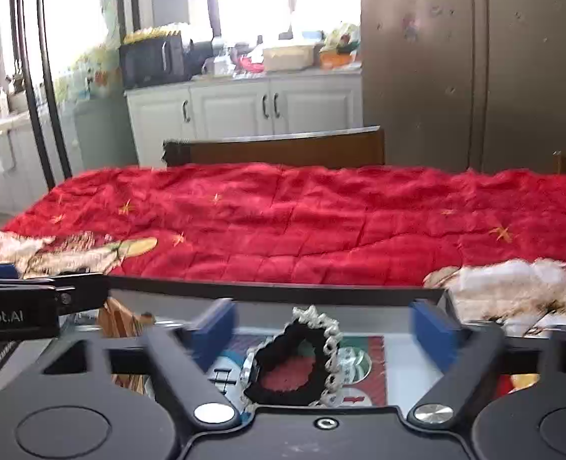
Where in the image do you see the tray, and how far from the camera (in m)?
(278, 293), 0.256 m

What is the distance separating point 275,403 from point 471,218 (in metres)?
0.29

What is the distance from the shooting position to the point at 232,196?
0.48 metres

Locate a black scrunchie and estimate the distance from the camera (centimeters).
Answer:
(296, 365), 22.6 centimeters

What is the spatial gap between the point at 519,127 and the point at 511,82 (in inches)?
6.49

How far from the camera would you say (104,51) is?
1.86 meters

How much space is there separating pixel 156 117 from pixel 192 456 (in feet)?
6.93

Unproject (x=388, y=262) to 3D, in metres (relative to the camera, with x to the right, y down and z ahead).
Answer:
(0.094, 0.030, 0.326)

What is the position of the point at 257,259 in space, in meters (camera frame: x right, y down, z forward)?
(-0.024, 0.028, 0.355)

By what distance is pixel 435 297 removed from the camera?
0.764ft

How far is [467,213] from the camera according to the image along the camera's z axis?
381 millimetres

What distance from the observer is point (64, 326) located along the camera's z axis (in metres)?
0.28

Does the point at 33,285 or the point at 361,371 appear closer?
the point at 33,285

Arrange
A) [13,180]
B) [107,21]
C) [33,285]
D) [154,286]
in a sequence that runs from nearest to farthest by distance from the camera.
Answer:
[33,285], [154,286], [107,21], [13,180]

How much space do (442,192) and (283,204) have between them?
0.20 metres

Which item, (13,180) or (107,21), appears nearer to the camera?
(107,21)

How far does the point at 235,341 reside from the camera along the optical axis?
0.25 metres

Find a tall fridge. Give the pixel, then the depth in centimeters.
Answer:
[479,38], 100.1 centimeters

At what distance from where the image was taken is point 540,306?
0.24 m

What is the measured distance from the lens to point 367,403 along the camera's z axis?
19.7cm

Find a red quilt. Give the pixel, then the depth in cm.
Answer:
[328,224], 39.5 cm

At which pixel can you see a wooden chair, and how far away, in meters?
[278, 149], 0.704 meters
